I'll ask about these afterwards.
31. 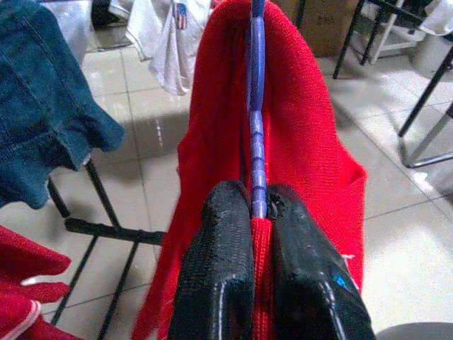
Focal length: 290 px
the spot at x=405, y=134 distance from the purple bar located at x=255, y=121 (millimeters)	1547
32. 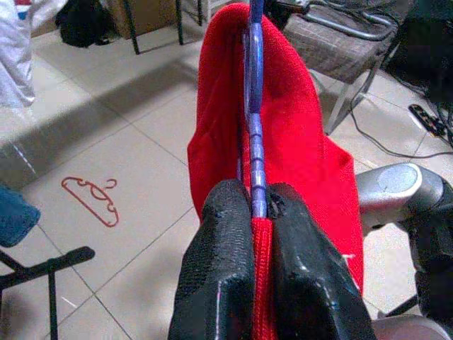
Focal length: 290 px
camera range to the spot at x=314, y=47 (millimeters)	1047
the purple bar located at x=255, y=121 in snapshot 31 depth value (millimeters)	110
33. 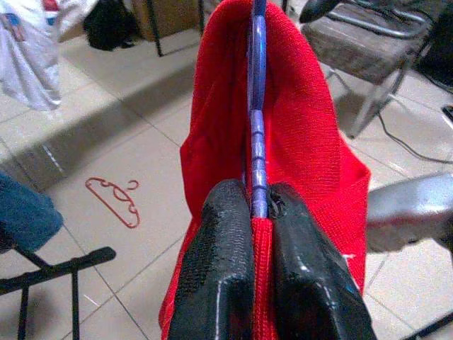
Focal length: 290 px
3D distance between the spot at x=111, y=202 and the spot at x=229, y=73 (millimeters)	1001
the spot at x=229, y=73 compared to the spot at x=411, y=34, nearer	spot at x=229, y=73
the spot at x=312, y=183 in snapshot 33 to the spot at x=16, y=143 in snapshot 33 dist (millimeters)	1419
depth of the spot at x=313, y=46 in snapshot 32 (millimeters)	1048
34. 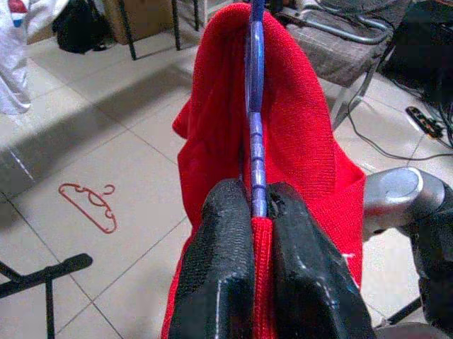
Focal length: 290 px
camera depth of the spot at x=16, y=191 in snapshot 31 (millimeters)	482
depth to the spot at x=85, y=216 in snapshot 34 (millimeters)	983
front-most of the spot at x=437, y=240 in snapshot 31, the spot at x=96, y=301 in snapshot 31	spot at x=96, y=301 in snapshot 31
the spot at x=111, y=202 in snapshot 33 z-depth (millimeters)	1026
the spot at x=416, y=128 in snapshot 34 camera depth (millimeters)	1381
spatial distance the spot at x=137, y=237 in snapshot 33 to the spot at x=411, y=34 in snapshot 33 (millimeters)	1183
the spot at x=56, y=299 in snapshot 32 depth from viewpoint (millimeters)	827
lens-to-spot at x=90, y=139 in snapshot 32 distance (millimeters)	1194
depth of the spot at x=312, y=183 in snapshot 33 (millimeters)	111
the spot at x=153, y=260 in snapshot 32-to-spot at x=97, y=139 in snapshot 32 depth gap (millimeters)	283
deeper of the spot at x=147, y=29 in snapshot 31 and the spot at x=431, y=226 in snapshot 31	spot at x=431, y=226 in snapshot 31
